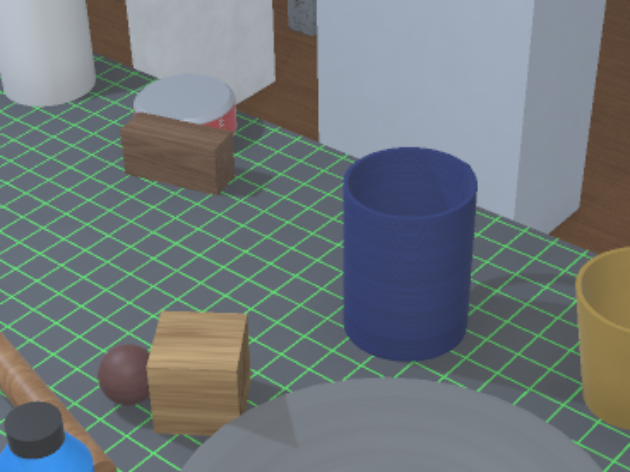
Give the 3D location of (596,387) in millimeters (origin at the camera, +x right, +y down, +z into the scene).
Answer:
(170, 92, 809)

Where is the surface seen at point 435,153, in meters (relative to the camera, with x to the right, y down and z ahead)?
(0.078, -0.053, 0.867)

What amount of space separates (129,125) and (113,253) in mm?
124

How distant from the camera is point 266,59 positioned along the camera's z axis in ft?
9.700

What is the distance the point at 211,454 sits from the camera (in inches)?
30.40

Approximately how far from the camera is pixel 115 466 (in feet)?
2.603

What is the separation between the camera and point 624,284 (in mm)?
834

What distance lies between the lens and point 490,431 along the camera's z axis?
0.793m

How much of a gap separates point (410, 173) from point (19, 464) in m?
0.345

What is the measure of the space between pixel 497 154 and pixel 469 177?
148.9 centimetres

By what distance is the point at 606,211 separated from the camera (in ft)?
8.419

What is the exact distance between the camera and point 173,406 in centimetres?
80.2

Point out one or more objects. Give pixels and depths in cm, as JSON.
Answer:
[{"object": "block", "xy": [178, 153], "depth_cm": 102.9}, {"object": "ball", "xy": [125, 375], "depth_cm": 81.3}]

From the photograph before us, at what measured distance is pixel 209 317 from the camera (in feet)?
2.703
